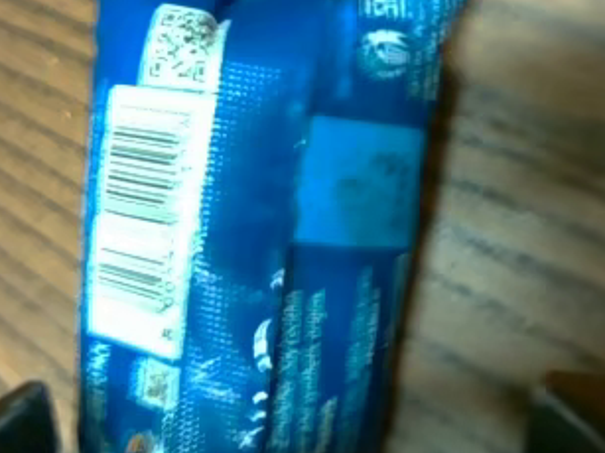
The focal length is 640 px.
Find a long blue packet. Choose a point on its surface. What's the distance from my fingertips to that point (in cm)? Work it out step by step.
Where the fingertips would meet: at (286, 418), depth ≈ 9.5 cm
Long blue packet: at (268, 32), depth ≈ 8.4 cm
Forward = object depth - fingertip depth = 8.4 - 9.5 = -1.1 cm
Right of the fingertips ≈ -0.2 cm
Down from the fingertips ≈ -5.5 cm
Straight-line distance = √(forward² + right² + down²) = √((-1.1)² + (-0.2)² + (-5.5)²) = 5.6 cm
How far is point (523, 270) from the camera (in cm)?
9.9
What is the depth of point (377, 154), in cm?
8.7
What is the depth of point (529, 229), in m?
0.098
